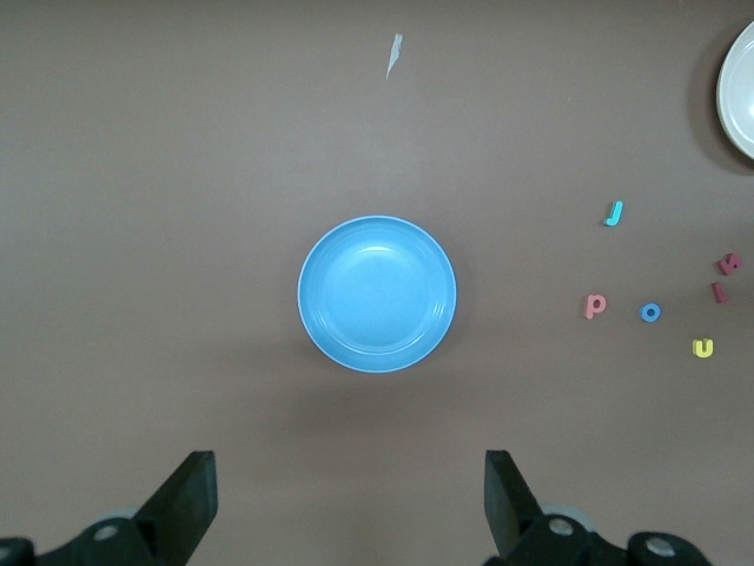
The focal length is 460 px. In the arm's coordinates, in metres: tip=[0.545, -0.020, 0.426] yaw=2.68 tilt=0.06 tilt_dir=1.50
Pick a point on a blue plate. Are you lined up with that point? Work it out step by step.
Blue plate: at (375, 282)
Spot straight below the gripper: (364, 288)
Gap right in the picture: about 0.014 m
Gap up in the picture: about 0.008 m
Picture right, in the arm's axes = (cos(yaw), sin(yaw)) = (cos(2.68), sin(2.68)) = (-0.895, 0.445)
Picture up, in the arm's axes = (-sin(yaw), cos(yaw)) = (-0.445, -0.895)
Move = gap right * picture right + gap up * picture up = 0.014 * (-0.895, 0.445) + 0.008 * (-0.445, -0.895) = (-0.016, -0.001) m
Target = tip + move = (0.545, -0.020) + (-0.016, -0.001) = (0.529, -0.021) m
Distance to move = sqrt((-0.016)^2 + (-0.001)^2) = 0.016 m
Lined up (within 0.02 m)? 0.016 < 0.02, so yes
